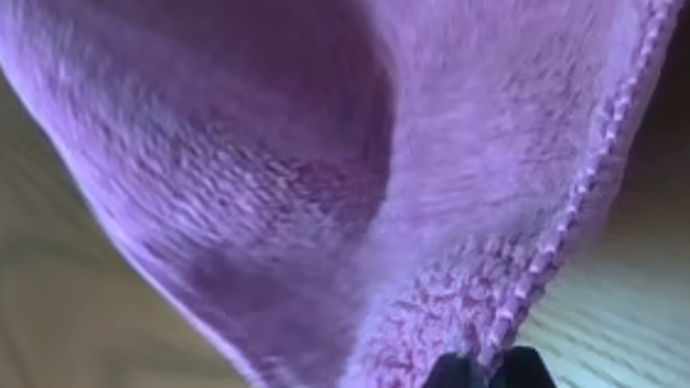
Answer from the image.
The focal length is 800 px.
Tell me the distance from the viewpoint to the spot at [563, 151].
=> 19.6 centimetres
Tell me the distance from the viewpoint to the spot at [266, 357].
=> 19.4 centimetres
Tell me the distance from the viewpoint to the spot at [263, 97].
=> 24.5 centimetres
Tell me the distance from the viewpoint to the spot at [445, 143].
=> 22.3 centimetres
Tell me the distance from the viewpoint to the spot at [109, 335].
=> 34.3 centimetres
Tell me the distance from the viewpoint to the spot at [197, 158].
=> 21.9 centimetres
